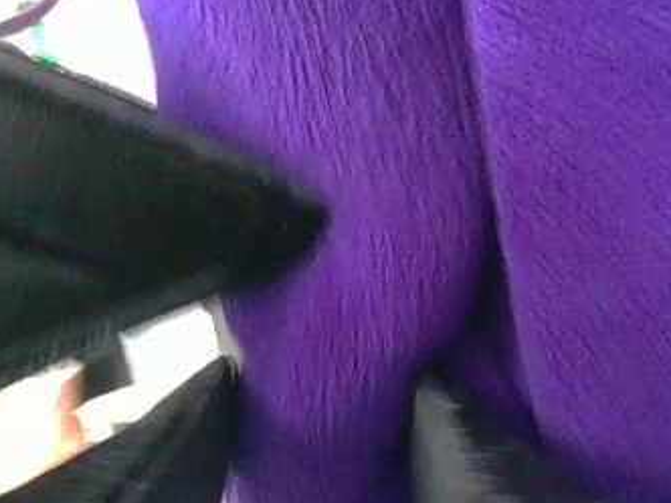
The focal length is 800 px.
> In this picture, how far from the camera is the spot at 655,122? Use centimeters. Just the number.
9.6
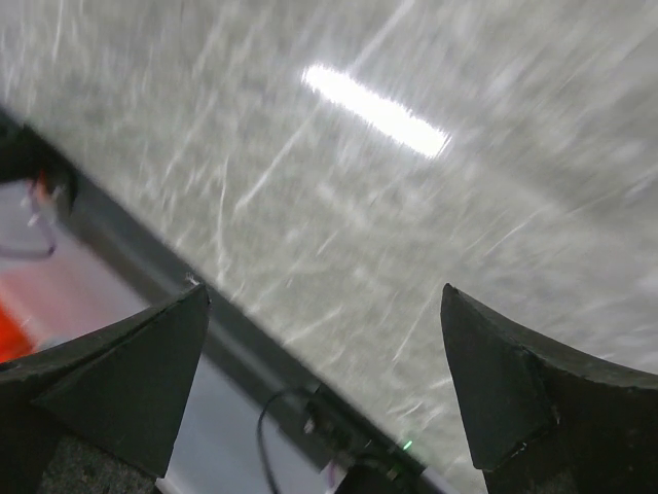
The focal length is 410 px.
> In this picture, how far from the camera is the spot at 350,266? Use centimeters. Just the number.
32.0
